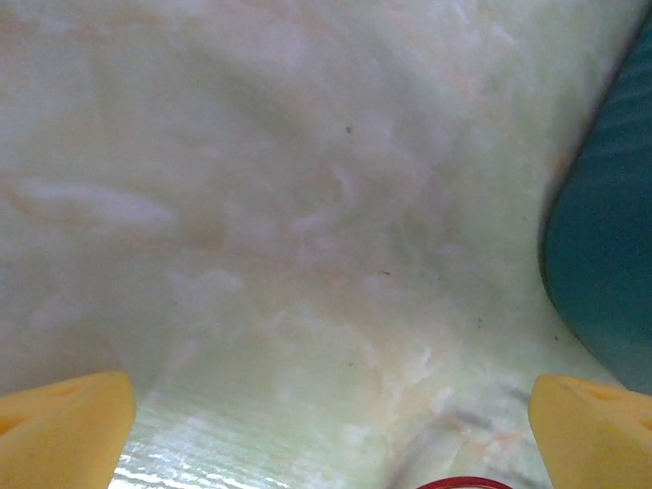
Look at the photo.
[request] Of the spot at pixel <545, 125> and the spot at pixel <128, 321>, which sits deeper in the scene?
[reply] Looks like the spot at pixel <545, 125>.
